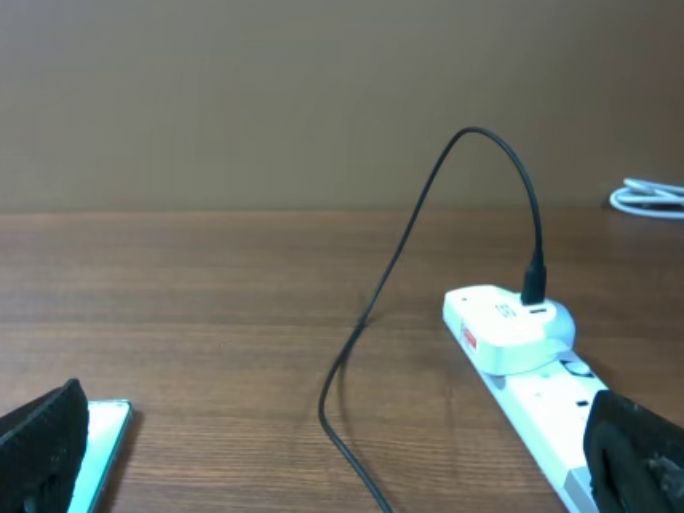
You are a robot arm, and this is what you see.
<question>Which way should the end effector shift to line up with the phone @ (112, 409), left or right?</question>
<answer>Left, as far as I can tell.</answer>
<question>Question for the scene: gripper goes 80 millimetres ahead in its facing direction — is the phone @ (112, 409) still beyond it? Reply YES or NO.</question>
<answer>YES</answer>
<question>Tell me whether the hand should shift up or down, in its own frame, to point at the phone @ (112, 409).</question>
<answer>It's down in the gripper's frame.</answer>
